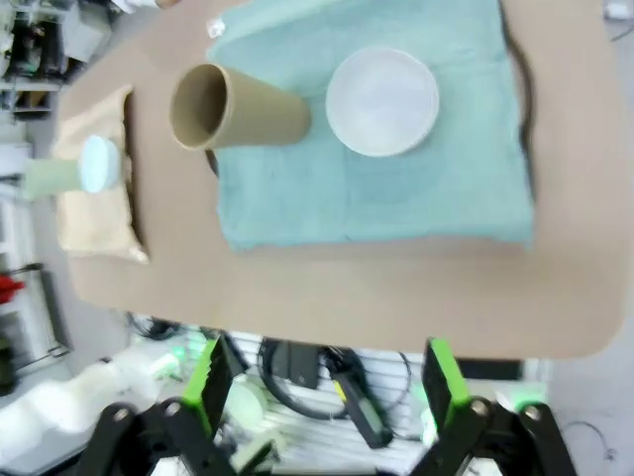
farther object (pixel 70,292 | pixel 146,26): Pixel 70,292
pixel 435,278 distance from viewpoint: 40.1 cm
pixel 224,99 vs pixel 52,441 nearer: Pixel 224,99
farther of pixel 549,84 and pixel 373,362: Pixel 373,362
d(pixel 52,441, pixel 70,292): 194.7 cm
